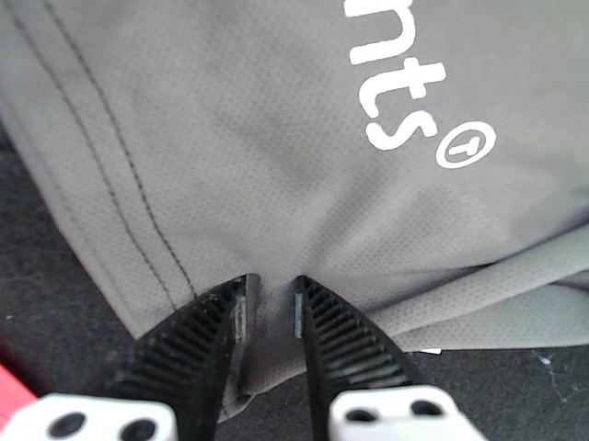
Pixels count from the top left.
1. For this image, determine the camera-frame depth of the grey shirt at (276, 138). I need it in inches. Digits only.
5.5
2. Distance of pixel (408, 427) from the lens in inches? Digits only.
3.1
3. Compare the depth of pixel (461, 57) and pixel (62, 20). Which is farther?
pixel (461, 57)
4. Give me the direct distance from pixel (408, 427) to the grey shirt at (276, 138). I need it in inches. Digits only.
3.7
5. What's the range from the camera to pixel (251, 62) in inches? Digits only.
5.2
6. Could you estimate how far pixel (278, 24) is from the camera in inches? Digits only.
5.1
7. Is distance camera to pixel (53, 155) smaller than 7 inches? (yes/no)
yes
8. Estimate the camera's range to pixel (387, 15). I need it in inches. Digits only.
4.8
